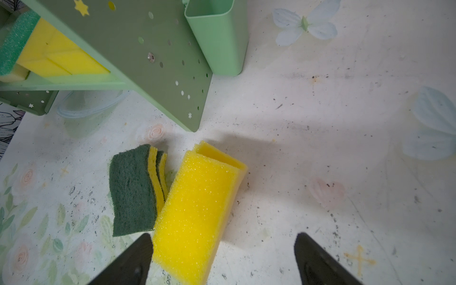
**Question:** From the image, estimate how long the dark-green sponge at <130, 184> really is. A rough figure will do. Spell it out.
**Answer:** One hundred nine millimetres

